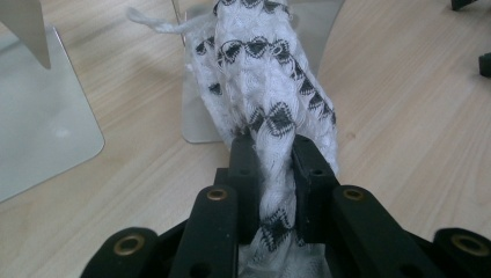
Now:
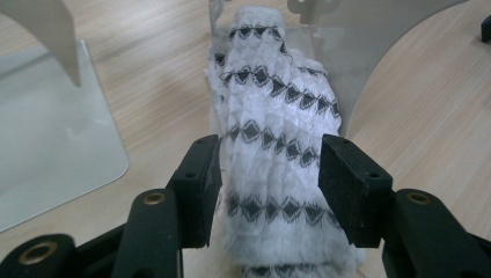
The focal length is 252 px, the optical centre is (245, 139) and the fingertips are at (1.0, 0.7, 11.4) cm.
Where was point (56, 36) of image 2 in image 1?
[25, 24]
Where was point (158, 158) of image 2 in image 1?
[132, 135]
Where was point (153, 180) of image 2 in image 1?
[128, 156]
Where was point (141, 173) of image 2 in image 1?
[117, 150]
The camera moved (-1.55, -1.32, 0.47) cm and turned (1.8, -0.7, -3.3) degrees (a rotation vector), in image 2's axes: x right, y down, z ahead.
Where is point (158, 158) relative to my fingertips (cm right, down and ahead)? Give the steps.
Same point in image 1: (132, 135)
Lens distortion: small
With the camera's turn undone = (132, 135) rotated by (-1.8, 0.7, 3.3) degrees = (136, 137)
Parallax in x = 136 - 158 = -22 px
Pixels from centre = 136 - 245 = -109 px
Depth = (focal length × move right - pixels from centre × move ahead) / parallax = (252 × (-1.55) - (-109) × 0.47) / (-22) = (-390.6 - (-51.23)) / (-22) = -339.37 / (-22) = 15.4 cm
Right of the camera = (x - centre x) × depth / focal length = (158 - 245) × 15.4 / 252 = -5.3 cm
Down from the camera = (y - centre y) × depth / focal length = (158 - 139) × 15.4 / 252 = 1.2 cm
From the fingertips = (right, down, depth) - fingertips = (-5.3, 1.2, 15.4) - (1.0, 0.7, 11.4) = (-6.3, 0.5, 4.0) cm
Between the fingers? no
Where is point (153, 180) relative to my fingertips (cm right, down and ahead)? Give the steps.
Same point in image 1: (128, 156)
Lens distortion: small
With the camera's turn undone = (128, 156) rotated by (-1.8, 0.7, 3.3) degrees = (130, 157)
Parallax in x = 130 - 153 = -23 px
Pixels from centre = 130 - 245 = -115 px
Depth = (focal length × move right - pixels from centre × move ahead) / parallax = (252 × (-1.55) - (-115) × 0.47) / (-23) = (-390.6 - (-54.05)) / (-23) = -336.55 / (-23) = 14.6 cm
Right of the camera = (x - centre x) × depth / focal length = (153 - 245) × 14.6 / 252 = -5.3 cm
Down from the camera = (y - centre y) × depth / focal length = (180 - 139) × 14.6 / 252 = 2.4 cm
From the fingertips = (right, down, depth) - fingertips = (-5.3, 2.4, 14.6) - (1.0, 0.7, 11.4) = (-6.3, 1.7, 3.2) cm
Between the fingers? no
